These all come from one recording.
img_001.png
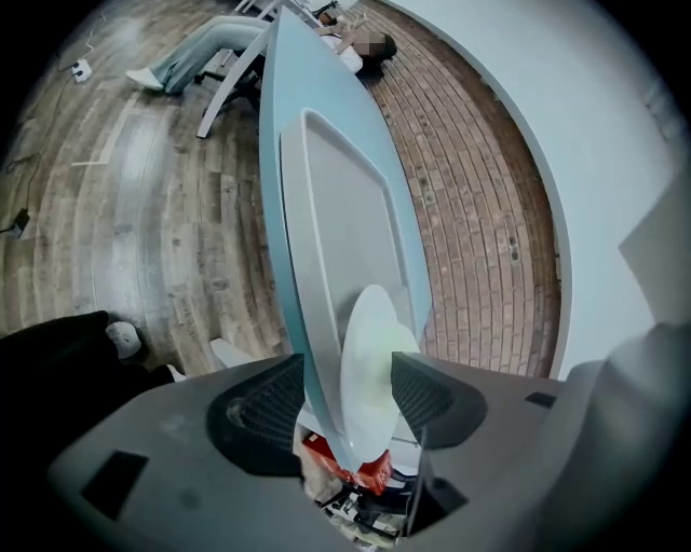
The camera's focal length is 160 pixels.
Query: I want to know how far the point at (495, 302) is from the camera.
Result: 63.7 centimetres
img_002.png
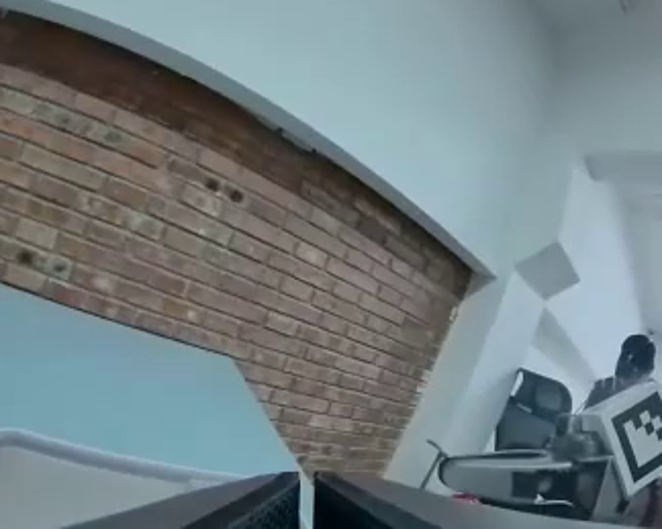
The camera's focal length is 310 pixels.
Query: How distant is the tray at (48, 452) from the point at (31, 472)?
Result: 3.4 centimetres
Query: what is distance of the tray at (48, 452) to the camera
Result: 18.6 centimetres
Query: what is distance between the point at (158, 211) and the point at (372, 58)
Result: 78.0 centimetres
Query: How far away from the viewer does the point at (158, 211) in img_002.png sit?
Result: 75.0 centimetres
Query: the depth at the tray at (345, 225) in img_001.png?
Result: 16.7 centimetres
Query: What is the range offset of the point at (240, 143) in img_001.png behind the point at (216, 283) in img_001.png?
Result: 12.8 centimetres
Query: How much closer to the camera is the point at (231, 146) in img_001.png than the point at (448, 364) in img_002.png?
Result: 57.3 centimetres
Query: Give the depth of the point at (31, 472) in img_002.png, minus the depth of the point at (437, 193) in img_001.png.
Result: -56.6 centimetres
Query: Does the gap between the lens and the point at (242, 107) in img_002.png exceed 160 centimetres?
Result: no
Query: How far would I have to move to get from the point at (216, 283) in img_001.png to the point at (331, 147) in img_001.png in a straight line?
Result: 77.3 centimetres
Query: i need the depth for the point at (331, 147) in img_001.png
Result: 15.7 centimetres
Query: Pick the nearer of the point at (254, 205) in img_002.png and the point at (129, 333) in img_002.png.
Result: the point at (129, 333) in img_002.png
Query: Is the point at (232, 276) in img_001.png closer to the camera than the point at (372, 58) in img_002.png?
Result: yes
